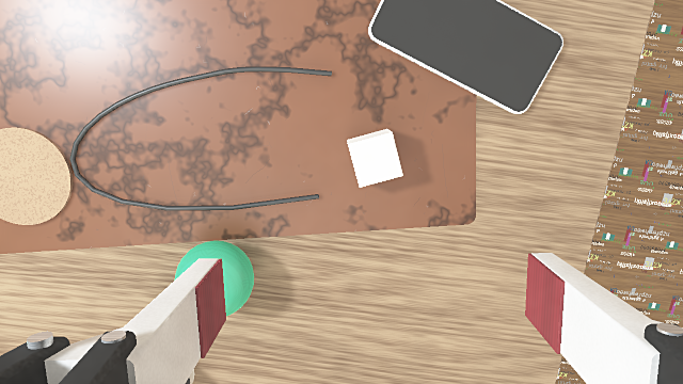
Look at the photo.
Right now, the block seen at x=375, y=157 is 24.2 centimeters from the gripper tips.
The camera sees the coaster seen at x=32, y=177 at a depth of 41.9 centimeters.
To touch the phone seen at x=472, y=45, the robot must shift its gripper 9.5 centimeters to the right, 10.7 centimeters up and 27.1 centimeters forward.
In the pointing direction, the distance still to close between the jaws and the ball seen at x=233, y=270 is 22.3 centimeters.
